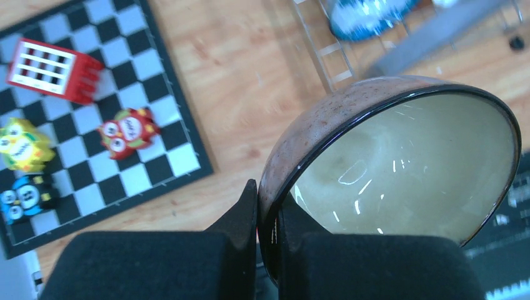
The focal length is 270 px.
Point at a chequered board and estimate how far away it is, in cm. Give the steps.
Location: (105, 28)
Opposite edges: (34, 16), (111, 215)
Size in pixels = √((111 − 34)² + (215 − 16)²) = 213 px
Actual size ≈ 31.1 cm
Depth = focal length × actual size / size in pixels = 270 × 31.1 / 213 = 39.4 cm
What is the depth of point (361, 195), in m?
0.174
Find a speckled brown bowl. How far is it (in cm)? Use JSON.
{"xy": [376, 95], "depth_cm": 9.8}
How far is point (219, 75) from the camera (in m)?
0.385
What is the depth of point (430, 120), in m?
0.141
